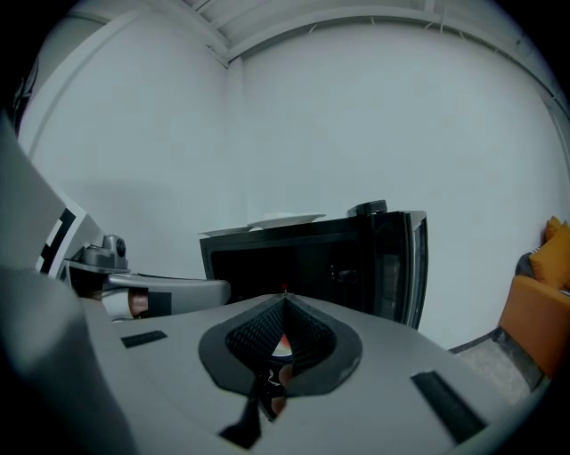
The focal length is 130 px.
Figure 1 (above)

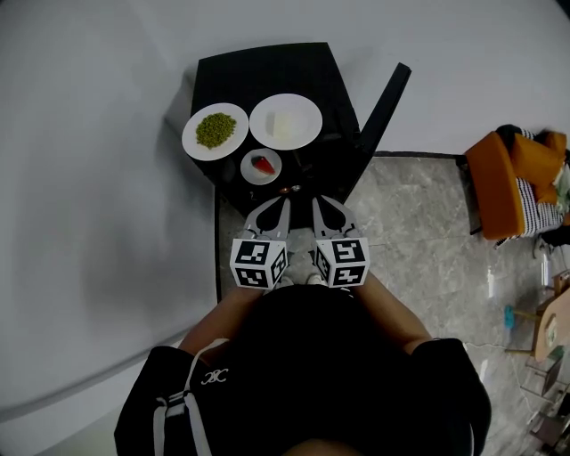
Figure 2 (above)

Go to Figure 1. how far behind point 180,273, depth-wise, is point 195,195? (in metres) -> Compared with point 180,273, point 195,195 is farther from the lens by 0.101 metres.
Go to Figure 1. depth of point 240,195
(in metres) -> The range from the camera to point 240,195 is 0.728 metres.
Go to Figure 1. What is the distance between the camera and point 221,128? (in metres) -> The distance from the camera to point 221,128 is 0.729 metres.
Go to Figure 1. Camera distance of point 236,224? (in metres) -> From where the picture was taken, point 236,224 is about 0.746 metres away.
